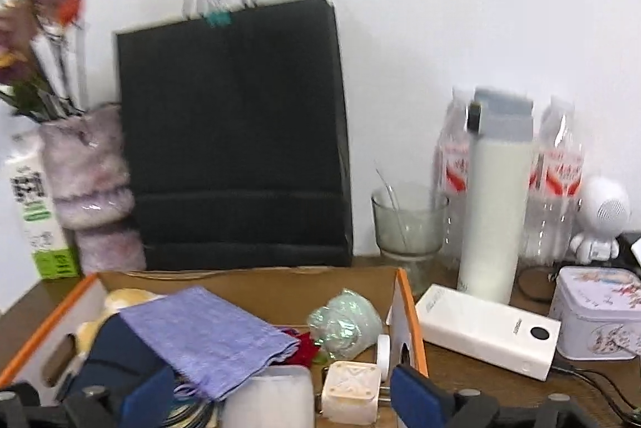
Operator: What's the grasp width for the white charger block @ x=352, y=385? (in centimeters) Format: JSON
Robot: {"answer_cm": 4.3}
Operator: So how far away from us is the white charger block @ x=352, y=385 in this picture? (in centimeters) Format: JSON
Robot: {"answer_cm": 30.4}
